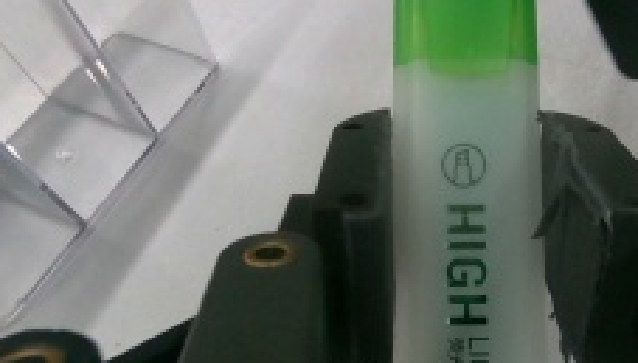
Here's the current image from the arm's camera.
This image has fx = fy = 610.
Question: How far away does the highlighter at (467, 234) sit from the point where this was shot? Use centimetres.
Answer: roughly 8.4cm

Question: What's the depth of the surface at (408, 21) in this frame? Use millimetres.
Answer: roughly 90mm

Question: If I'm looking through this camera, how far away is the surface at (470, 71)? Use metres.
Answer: roughly 0.088m

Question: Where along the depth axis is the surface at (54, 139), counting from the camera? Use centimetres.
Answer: roughly 20.3cm

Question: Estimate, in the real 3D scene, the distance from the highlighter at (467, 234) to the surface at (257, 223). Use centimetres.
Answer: roughly 13.4cm

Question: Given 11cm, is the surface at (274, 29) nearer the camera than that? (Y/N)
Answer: N

